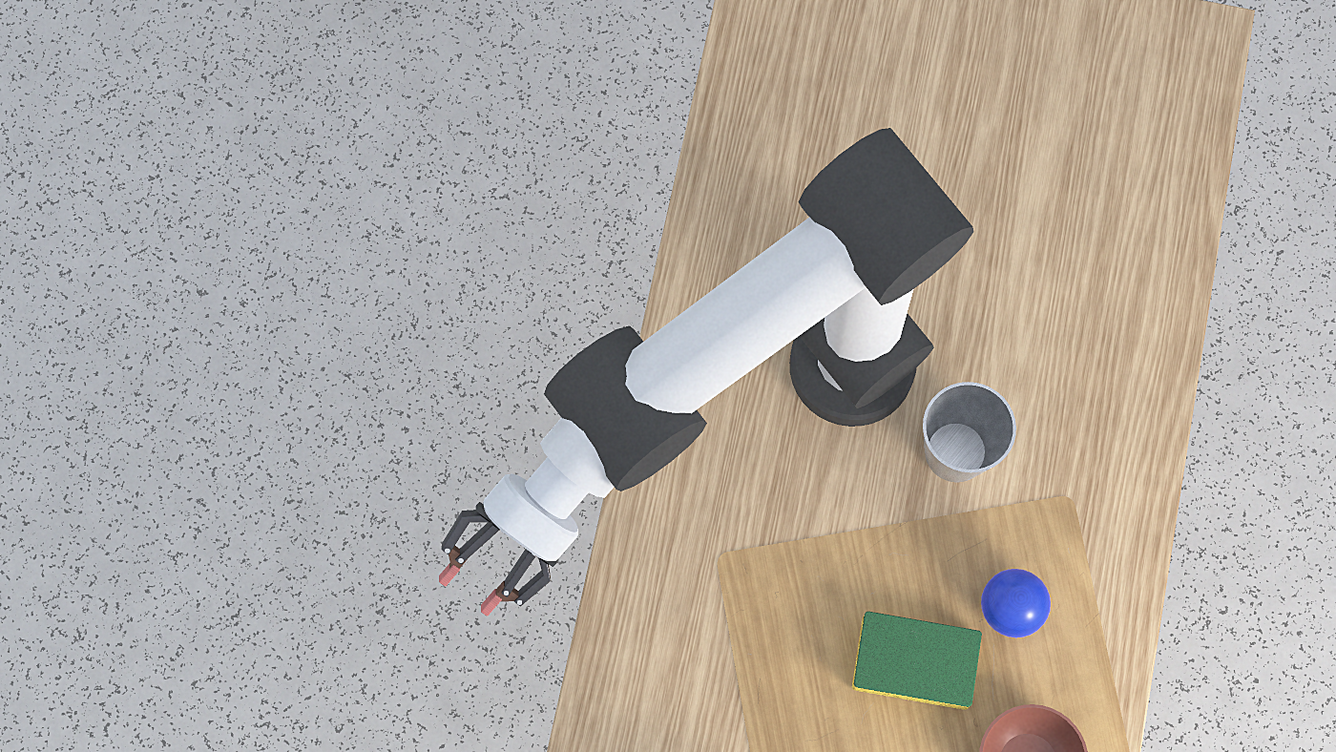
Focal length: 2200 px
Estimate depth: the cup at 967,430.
around 2.21 m
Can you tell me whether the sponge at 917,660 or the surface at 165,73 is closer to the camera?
the sponge at 917,660
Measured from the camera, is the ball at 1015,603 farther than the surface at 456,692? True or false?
false
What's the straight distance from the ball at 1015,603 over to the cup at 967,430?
around 0.20 m
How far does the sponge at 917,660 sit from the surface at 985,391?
around 0.27 m
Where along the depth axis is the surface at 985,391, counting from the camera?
around 2.13 m
